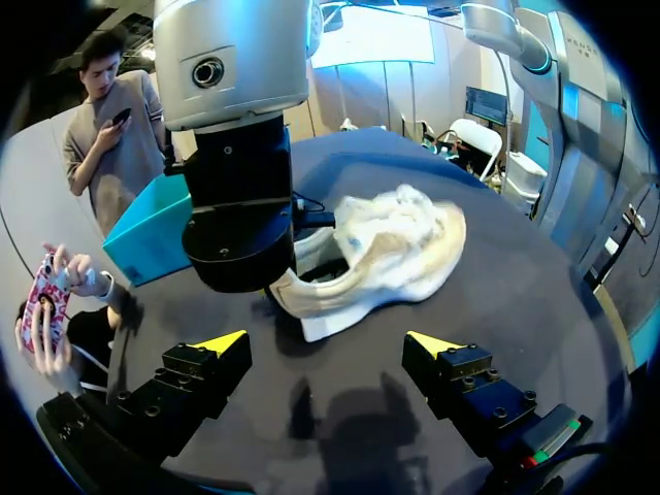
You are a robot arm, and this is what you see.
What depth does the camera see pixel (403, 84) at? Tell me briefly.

It's roughly 64.3 inches from the lens.

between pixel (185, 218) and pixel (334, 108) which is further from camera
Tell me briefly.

Farther: pixel (334, 108)

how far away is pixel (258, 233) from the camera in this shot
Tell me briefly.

Looks like 4.3 inches.

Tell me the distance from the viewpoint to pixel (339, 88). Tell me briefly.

Maybe 65.8 inches.

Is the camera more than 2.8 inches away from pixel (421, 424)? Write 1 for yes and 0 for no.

1

